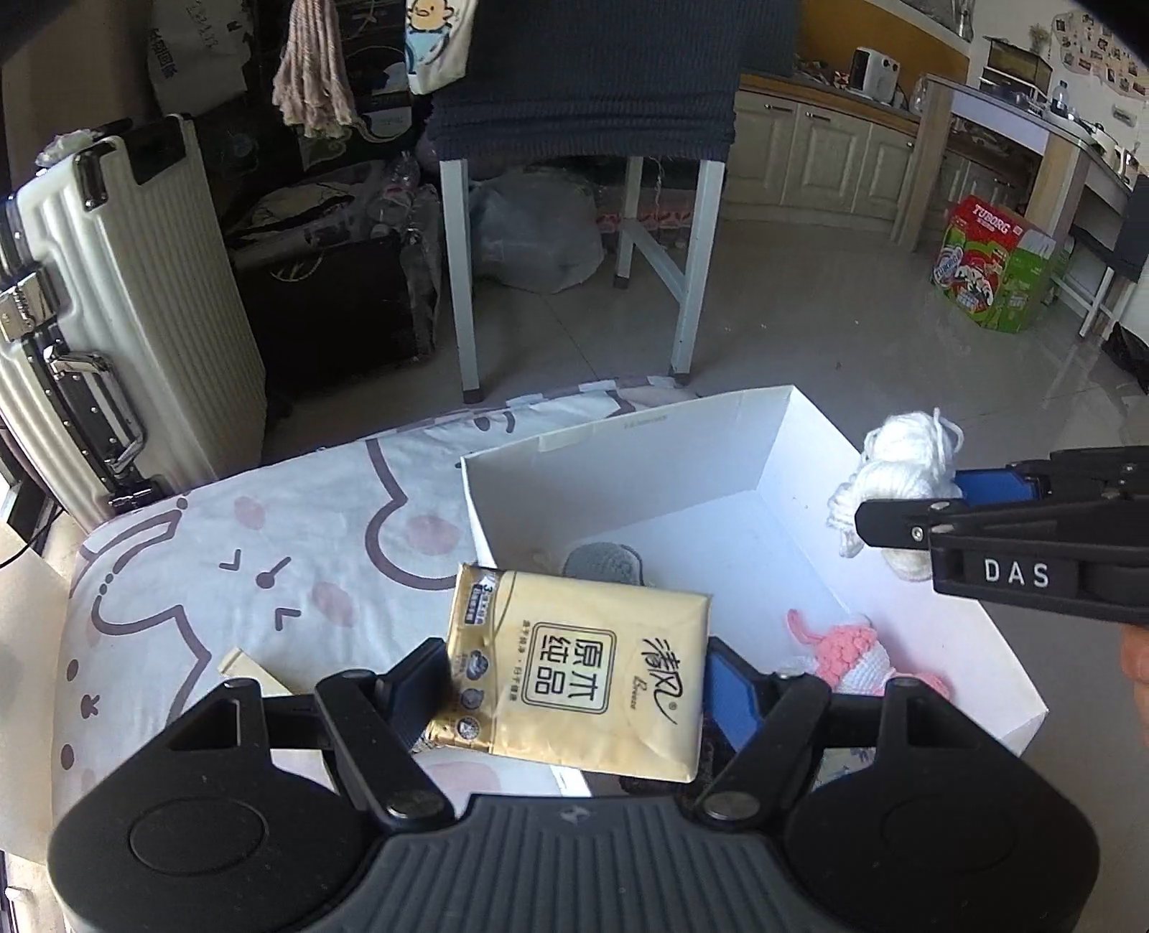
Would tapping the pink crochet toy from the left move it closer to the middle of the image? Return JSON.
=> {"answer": "no"}
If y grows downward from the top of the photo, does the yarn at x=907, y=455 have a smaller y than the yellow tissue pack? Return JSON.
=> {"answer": "yes"}
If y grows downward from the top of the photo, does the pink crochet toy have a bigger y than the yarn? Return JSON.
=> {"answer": "yes"}
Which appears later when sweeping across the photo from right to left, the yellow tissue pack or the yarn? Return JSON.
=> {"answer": "the yellow tissue pack"}
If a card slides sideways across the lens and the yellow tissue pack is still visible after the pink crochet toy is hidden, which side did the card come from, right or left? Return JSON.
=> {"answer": "right"}
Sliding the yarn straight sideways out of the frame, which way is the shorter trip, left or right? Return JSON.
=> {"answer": "right"}
